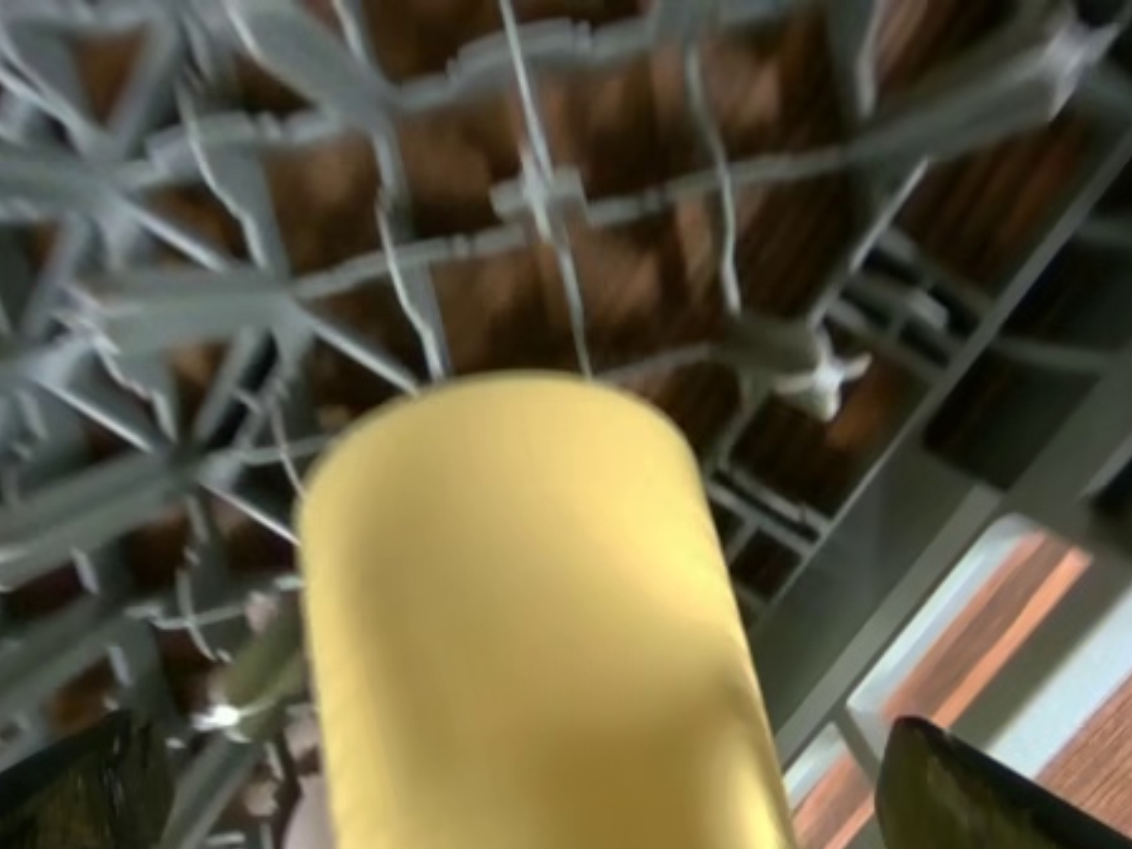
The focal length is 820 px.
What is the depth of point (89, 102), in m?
0.20
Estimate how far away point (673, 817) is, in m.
0.09
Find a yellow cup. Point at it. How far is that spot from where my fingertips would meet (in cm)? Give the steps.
Where the fingertips would meet: pixel (513, 753), depth ≈ 9.5 cm
Yellow cup: pixel (524, 607), depth ≈ 10.7 cm
Ahead = object depth − fingertip depth = 10.7 − 9.5 = 1.2 cm
Right of the fingertips ≈ 0.1 cm
Down from the fingertips ≈ -1.5 cm
Straight-line distance = √(ahead² + right² + down²) = √(1.2² + 0.1² + (-1.5)²) = 1.9 cm
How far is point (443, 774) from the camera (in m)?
0.10
